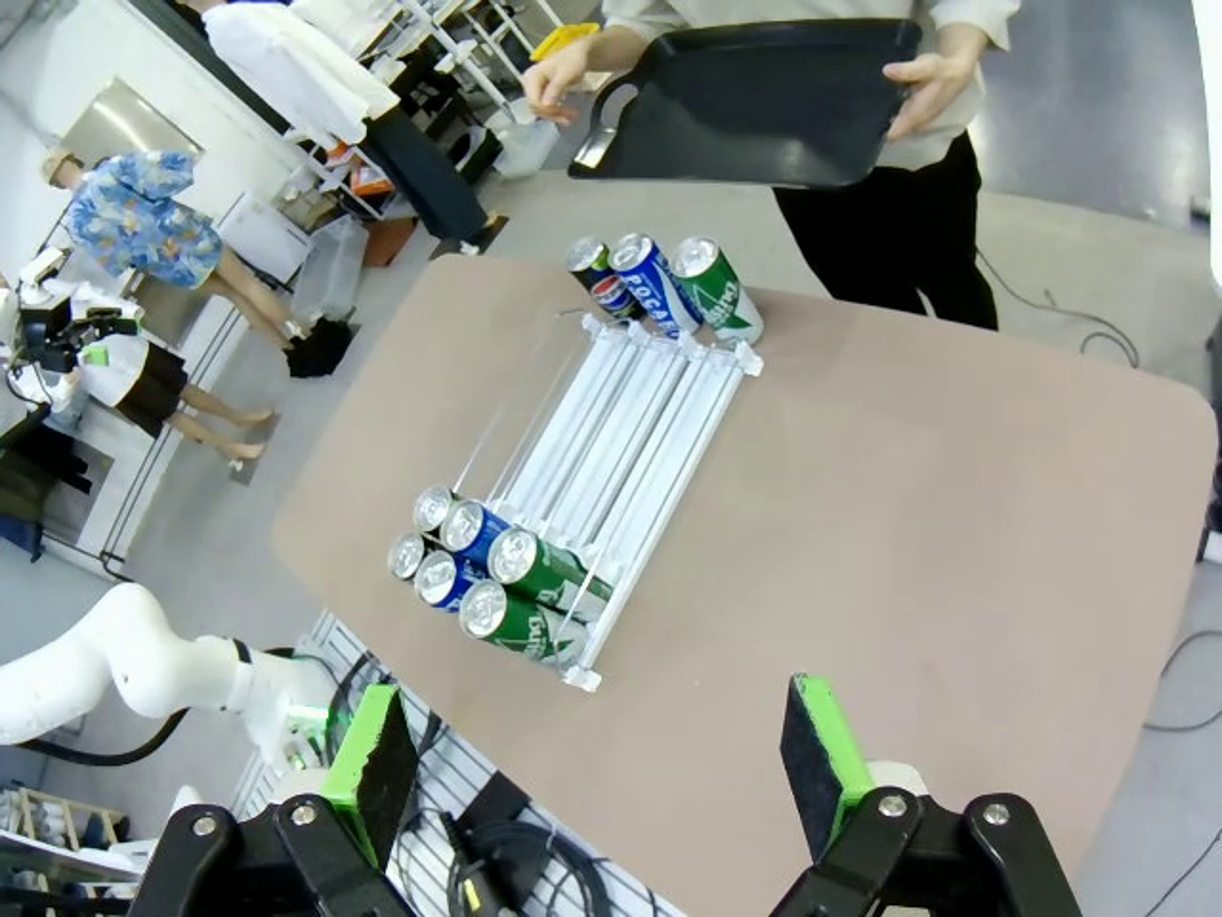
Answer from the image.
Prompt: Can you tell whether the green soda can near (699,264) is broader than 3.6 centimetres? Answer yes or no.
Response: yes

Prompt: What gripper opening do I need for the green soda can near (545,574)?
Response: around 5.3 centimetres

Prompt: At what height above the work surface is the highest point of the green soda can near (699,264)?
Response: around 13.4 centimetres

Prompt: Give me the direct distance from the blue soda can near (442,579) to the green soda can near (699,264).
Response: around 38.1 centimetres

